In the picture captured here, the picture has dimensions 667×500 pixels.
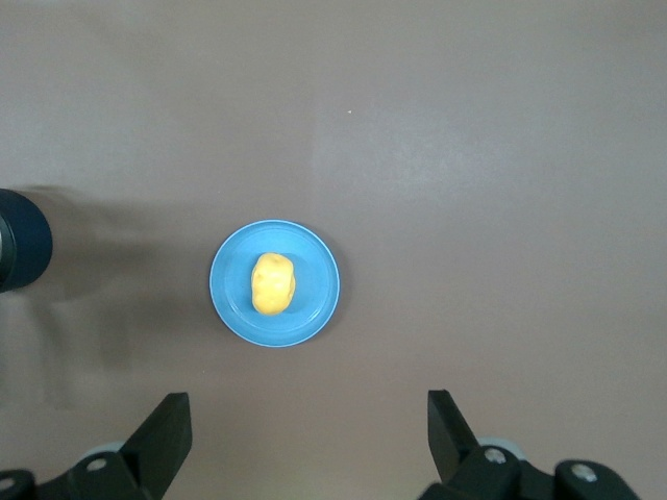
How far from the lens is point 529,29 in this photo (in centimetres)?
58.6

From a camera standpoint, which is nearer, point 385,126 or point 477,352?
point 385,126

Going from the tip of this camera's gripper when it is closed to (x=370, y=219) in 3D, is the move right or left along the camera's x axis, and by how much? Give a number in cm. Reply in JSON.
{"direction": "right", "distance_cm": 6.4}

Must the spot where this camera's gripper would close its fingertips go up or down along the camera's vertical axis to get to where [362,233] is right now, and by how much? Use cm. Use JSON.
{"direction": "up", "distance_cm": 8.7}

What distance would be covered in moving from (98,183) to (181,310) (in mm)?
236

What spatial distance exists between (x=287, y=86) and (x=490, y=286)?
1.441 feet

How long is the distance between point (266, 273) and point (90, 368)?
35.7 cm

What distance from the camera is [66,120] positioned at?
0.61 metres

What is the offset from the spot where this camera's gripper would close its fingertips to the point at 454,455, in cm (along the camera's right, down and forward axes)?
(4.5, -0.1, -4.8)

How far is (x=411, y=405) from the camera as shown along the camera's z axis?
0.66 m

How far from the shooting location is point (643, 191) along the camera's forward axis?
0.61 meters

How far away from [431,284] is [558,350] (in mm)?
235

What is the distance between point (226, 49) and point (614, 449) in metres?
0.90

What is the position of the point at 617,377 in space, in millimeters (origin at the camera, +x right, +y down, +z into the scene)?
(461, 206, 653)

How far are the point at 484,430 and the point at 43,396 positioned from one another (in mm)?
740

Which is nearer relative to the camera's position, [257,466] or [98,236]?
[98,236]

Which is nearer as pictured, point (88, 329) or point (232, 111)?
point (232, 111)

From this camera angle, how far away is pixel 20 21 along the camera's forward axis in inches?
23.31

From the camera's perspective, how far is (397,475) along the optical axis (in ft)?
2.24

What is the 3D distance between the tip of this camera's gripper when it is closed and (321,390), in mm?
526

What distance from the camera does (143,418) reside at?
2.204ft

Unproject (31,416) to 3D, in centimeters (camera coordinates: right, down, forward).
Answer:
(-51.4, 27.8, 67.5)

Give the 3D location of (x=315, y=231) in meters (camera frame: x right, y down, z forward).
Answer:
(-0.032, -0.031, 0.628)

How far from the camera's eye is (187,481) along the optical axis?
68.7 centimetres

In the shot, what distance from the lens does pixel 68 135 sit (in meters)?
0.61
